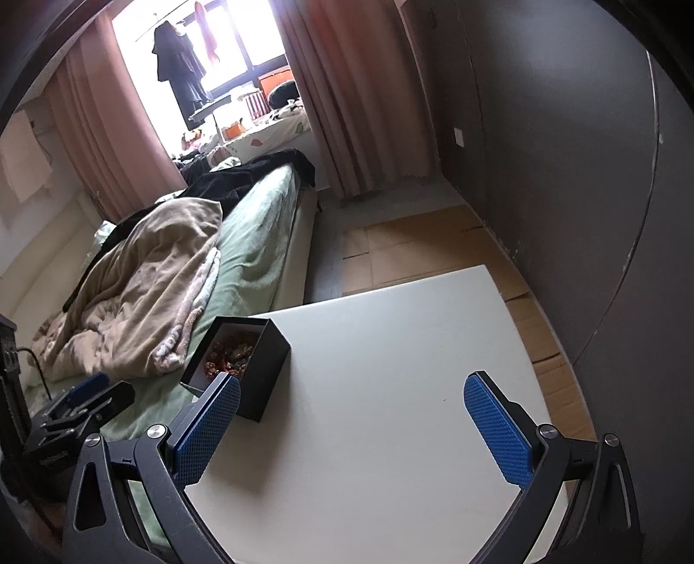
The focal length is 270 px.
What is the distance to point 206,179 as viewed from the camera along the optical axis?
1045 millimetres

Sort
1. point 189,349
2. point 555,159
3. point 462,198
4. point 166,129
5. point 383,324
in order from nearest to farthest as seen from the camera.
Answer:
point 383,324 < point 189,349 < point 555,159 < point 462,198 < point 166,129

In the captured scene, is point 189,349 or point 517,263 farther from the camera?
point 517,263

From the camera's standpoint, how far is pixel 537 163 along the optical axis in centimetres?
53.7

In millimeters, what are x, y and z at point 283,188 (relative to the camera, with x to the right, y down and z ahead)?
(-268, -438, 975)

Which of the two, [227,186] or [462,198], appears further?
[462,198]

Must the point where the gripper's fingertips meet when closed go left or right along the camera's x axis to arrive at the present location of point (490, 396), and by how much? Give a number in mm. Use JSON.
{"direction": "right", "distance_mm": 51}

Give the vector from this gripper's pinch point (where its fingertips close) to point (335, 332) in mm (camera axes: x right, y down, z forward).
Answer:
(-21, 8, 217)

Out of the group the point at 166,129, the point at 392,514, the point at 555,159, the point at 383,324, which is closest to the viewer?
the point at 392,514

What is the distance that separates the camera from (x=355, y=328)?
342 mm

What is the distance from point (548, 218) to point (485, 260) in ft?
1.269

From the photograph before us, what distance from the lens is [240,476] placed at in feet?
0.771

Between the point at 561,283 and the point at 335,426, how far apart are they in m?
0.718

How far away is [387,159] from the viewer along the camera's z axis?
1442mm

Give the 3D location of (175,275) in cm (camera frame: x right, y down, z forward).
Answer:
(-40.8, -5.4, 52.4)

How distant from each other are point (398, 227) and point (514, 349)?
3.658 feet

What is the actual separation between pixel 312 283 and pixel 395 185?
3.075 feet

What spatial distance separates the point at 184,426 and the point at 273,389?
0.844ft

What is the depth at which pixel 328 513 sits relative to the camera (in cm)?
19.1

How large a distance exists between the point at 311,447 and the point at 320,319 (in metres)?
0.178

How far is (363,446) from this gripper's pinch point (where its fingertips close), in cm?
15.1

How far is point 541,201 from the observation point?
58.3cm

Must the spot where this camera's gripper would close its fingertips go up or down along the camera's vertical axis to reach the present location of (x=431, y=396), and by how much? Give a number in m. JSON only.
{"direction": "down", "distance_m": 0.063}

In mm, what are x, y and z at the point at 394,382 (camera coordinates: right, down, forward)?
(47, 90, 274)

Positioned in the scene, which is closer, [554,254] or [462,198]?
[554,254]

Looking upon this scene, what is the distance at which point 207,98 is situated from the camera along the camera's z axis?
151.6 centimetres

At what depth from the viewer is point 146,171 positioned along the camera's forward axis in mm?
1323
